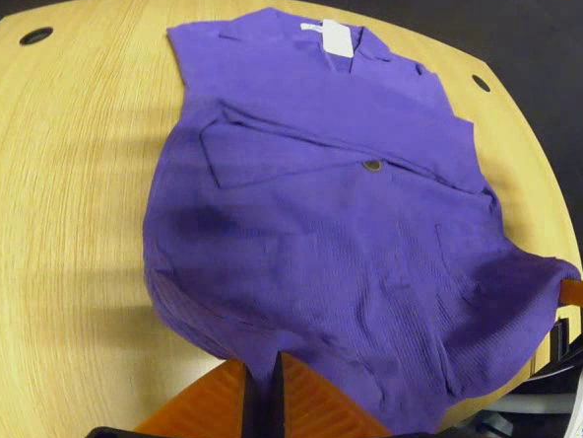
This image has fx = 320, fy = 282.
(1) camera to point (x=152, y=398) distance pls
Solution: ~0.191 m
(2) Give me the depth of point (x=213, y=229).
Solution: ~0.246 m
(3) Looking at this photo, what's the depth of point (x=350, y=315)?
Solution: ~0.244 m
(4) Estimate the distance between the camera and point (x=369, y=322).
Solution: ~0.246 m
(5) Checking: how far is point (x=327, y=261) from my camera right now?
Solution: ~0.261 m
